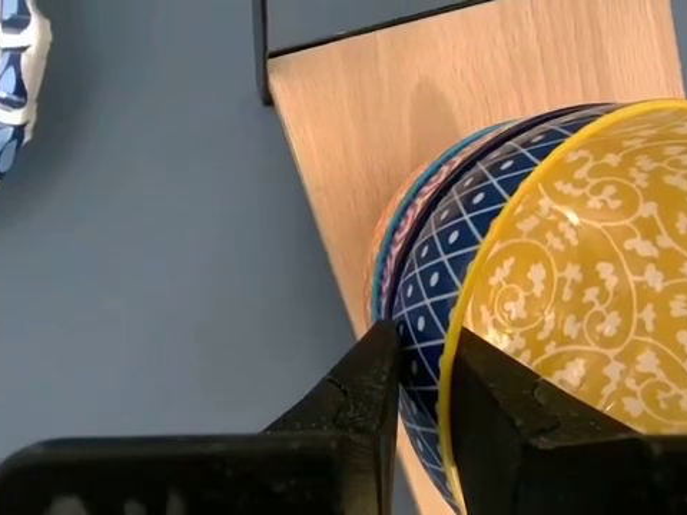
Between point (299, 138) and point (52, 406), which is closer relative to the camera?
point (299, 138)

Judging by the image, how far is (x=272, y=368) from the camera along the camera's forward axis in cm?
24.4

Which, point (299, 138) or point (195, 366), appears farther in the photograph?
point (195, 366)

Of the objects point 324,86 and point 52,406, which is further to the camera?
point 52,406

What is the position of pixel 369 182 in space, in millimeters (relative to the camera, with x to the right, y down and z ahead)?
(12, -32, 199)

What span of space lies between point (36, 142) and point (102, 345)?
0.313ft

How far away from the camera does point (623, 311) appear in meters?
0.146

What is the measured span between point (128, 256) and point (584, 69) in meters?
0.232

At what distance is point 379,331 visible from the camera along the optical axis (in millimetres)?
98

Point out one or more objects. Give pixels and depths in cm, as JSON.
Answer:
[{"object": "blue bowl", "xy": [437, 278], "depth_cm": 9.4}]

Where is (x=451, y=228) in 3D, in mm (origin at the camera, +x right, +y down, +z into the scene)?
(23, -6, 96)

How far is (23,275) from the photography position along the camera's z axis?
0.710 feet

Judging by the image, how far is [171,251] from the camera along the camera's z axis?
0.228 meters

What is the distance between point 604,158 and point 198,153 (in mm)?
175

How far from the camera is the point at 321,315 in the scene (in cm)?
24.6

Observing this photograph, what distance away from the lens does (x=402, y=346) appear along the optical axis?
0.099 meters

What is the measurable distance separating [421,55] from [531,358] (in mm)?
132

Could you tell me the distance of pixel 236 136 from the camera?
0.747 feet
